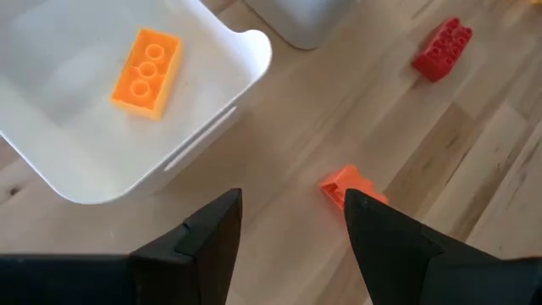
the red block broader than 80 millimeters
No

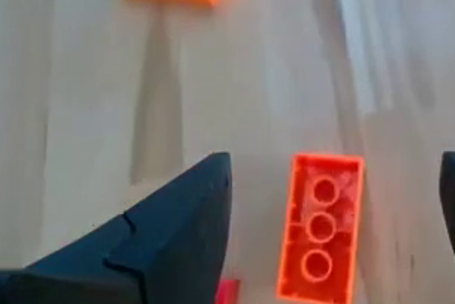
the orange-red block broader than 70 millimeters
No

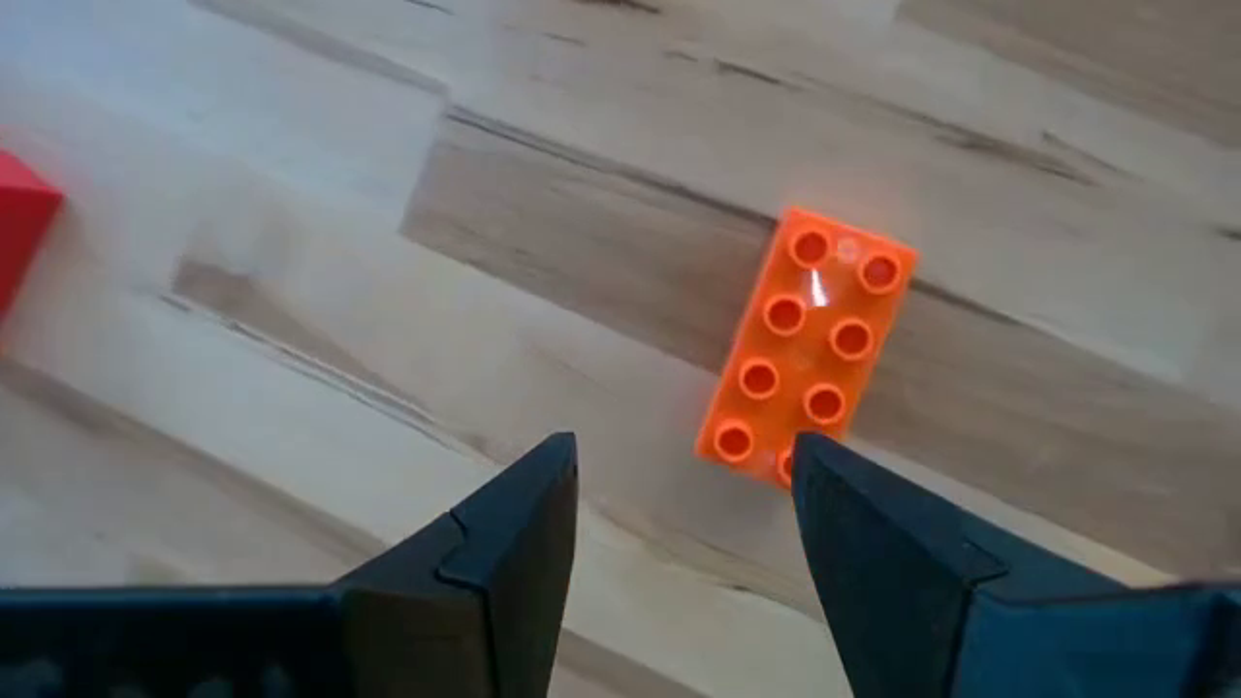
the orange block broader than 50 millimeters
No

